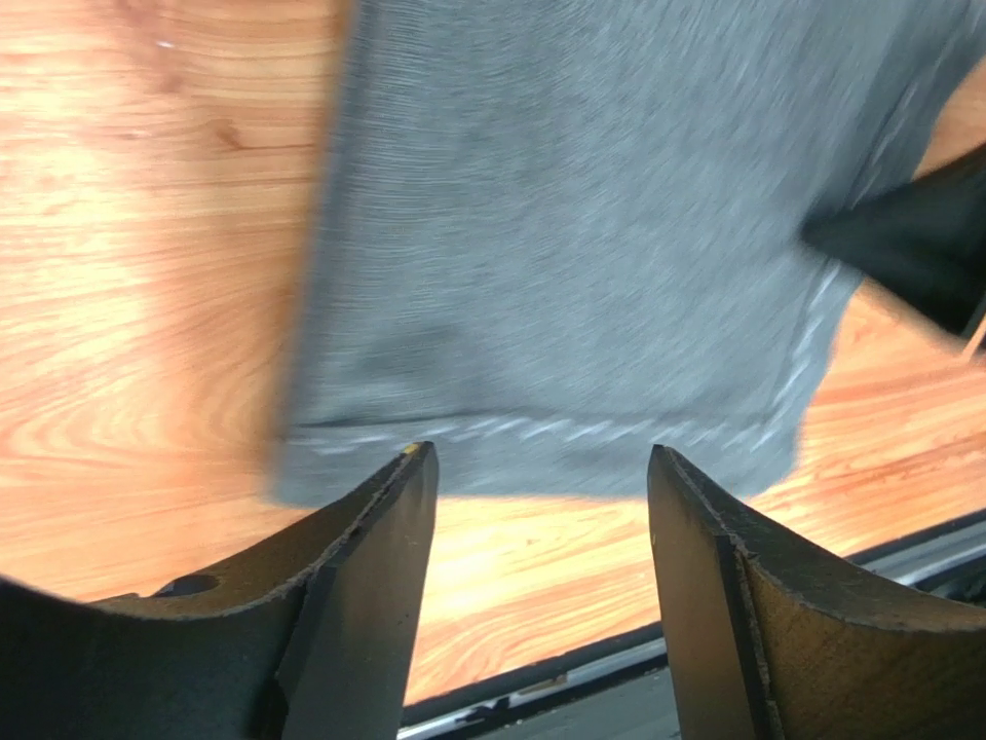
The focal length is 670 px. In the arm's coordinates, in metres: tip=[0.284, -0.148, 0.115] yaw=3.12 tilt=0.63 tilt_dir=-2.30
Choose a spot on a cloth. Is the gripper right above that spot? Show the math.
Cloth: pixel (574, 304)
Where the gripper would land: (417, 318)
Offset right in the picture ≈ 0.063 m
Offset up in the picture ≈ -0.004 m
Picture right, in the arm's axes = (cos(yaw), sin(yaw)) = (cos(3.12), sin(3.12)) = (-1.000, 0.022)
Picture up, in the arm's axes = (-sin(yaw), cos(yaw)) = (-0.022, -1.000)
Move = offset right × picture right + offset up × picture up = 0.063 × (-1.000, 0.022) + (-0.004) × (-0.022, -1.000) = (-0.063, 0.005) m
New position = tip + move = (0.284, -0.148) + (-0.063, 0.005) = (0.221, -0.143) m
Length of the move = √((-0.063)² + 0.005²) = 0.063 m
Lined up (within 0.02 m)? 0.063 ≥ 0.02, so no
